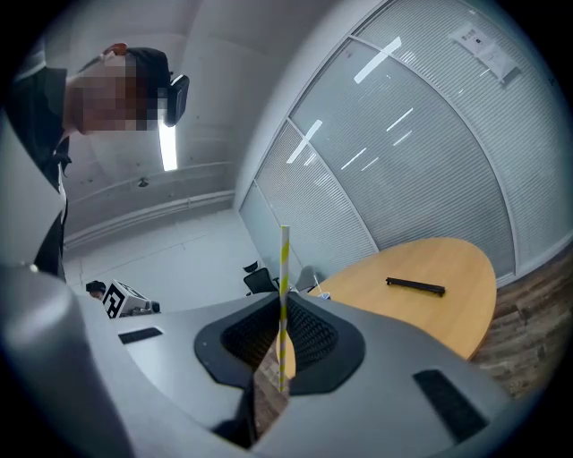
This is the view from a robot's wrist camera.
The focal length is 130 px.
1. What's the distance from my viewpoint to the yellow-and-white striped straw located at <284, 268>?
(A) 10 centimetres
(B) 18 centimetres
(A)
2. How far off is pixel <403, 184> from whoever took this picture?
(A) 131 centimetres
(B) 79 centimetres
(B)
3. From pixel <237, 243>, how far is pixel <363, 206>?
(A) 31 centimetres
(B) 64 centimetres
(C) 259 centimetres
(D) 128 centimetres
(C)
